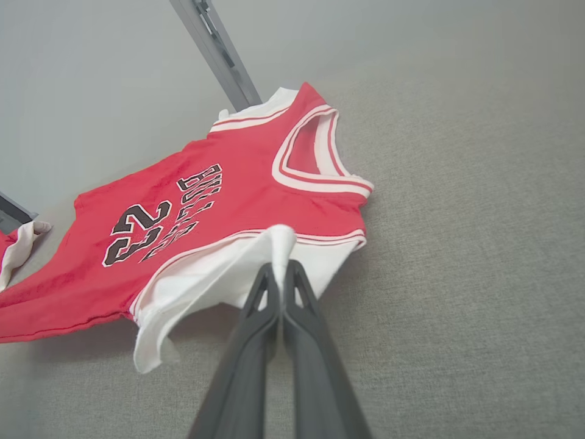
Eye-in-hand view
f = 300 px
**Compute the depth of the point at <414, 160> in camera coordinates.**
Its depth is about 25.9cm.

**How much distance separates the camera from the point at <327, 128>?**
Roughly 33.4cm from the viewpoint.

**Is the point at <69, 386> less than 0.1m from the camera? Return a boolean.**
False

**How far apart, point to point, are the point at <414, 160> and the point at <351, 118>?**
Looks like 10.4cm.

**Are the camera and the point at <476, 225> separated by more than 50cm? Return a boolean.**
False

